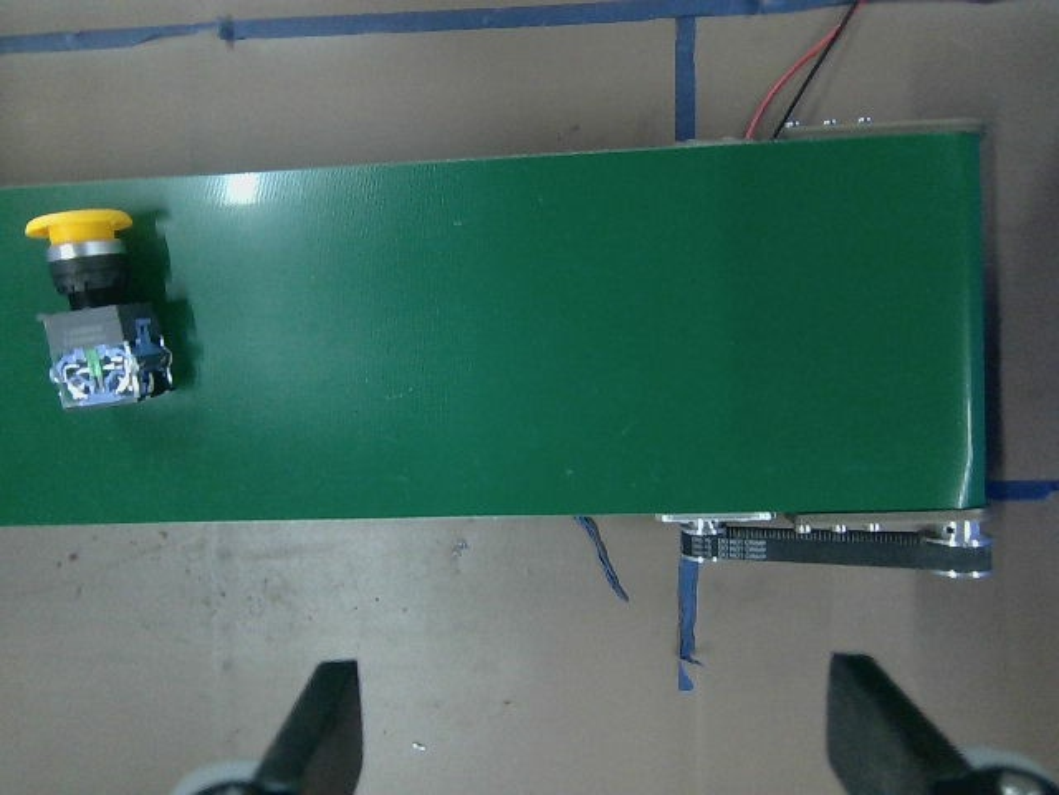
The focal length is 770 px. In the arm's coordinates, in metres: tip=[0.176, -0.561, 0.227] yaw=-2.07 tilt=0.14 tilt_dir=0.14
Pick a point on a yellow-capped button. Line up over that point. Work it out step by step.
Yellow-capped button: at (75, 224)
Spot straight below the gripper: (597, 520)
Gap right in the image ≈ -0.210 m
Gap up in the image ≈ 0.134 m
Image right, in the arm's axes = (cos(yaw), sin(yaw)) = (cos(-2.07), sin(-2.07)) = (-0.479, -0.878)
Image up, in the arm's axes = (-sin(yaw), cos(yaw)) = (0.878, -0.479)
Move = gap right × image right + gap up × image up = -0.210 × (-0.479, -0.878) + 0.134 × (0.878, -0.479) = (0.218, 0.120) m
New position = tip + move = (0.176, -0.561) + (0.218, 0.120) = (0.394, -0.441) m
Length of the move = √(0.218² + 0.120²) = 0.249 m
Lined up already (within 0.02 m)? 0.249 ≥ 0.02, so no
